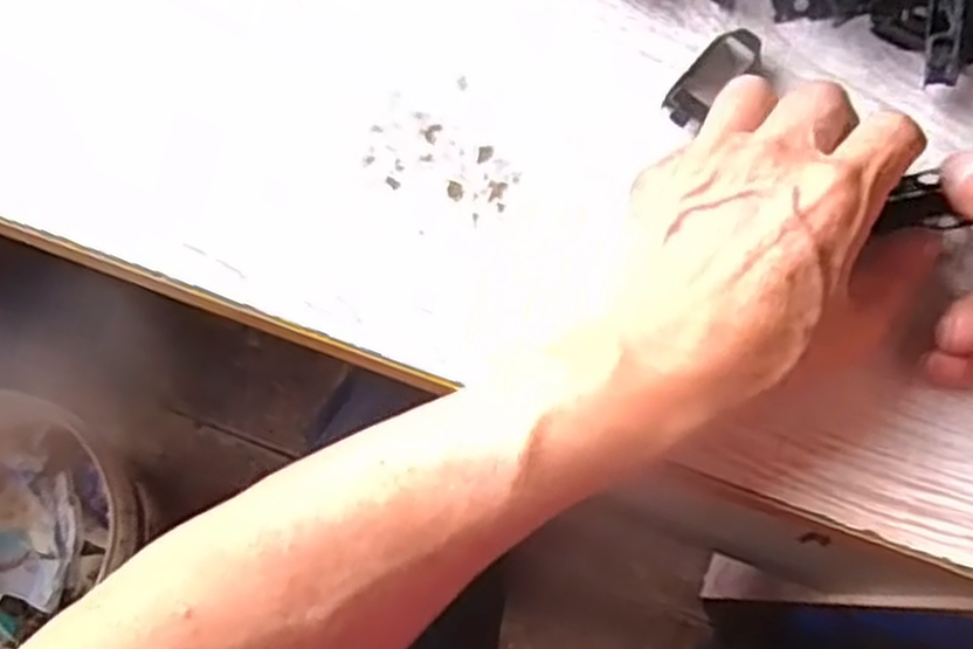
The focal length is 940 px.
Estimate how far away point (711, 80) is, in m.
0.381
